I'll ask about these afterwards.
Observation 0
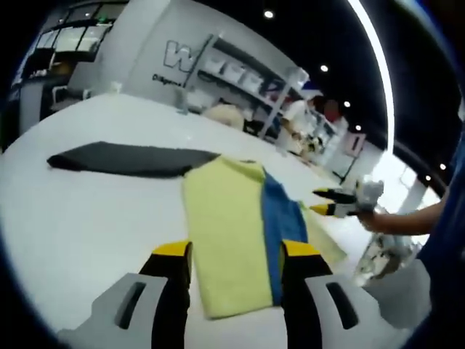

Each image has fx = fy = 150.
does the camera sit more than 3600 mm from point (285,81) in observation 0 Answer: nope
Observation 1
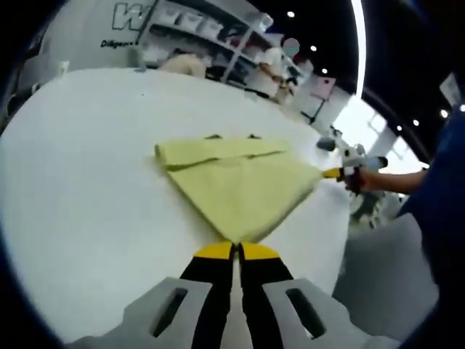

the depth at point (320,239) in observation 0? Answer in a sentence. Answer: The estimated depth of point (320,239) in observation 0 from the camera is 326 mm.
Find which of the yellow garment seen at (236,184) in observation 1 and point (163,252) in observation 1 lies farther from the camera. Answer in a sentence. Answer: Looking at the yellow garment seen at (236,184) in observation 1 and point (163,252) in observation 1, the one further back is the yellow garment seen at (236,184) in observation 1.
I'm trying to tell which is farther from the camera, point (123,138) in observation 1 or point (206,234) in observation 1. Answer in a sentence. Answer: Of the two, point (123,138) in observation 1 and point (206,234) in observation 1, the farther is point (123,138) in observation 1.
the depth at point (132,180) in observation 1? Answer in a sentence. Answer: The distance from the camera to point (132,180) in observation 1 is 146 mm.
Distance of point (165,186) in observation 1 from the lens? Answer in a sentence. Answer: Point (165,186) in observation 1 lies at roughly 166 mm from the camera.
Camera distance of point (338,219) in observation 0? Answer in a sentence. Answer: The distance between the lens and point (338,219) in observation 0 is 533 mm.
